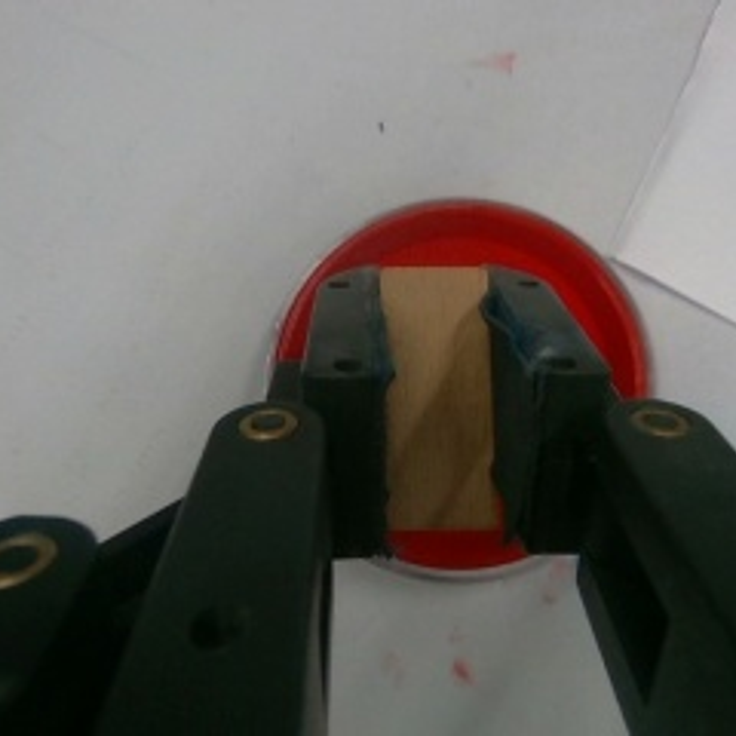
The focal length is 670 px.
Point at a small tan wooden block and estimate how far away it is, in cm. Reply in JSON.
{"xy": [440, 391], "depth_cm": 9.9}
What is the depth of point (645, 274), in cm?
15.0
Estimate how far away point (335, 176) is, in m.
0.162
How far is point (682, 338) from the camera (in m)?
0.147
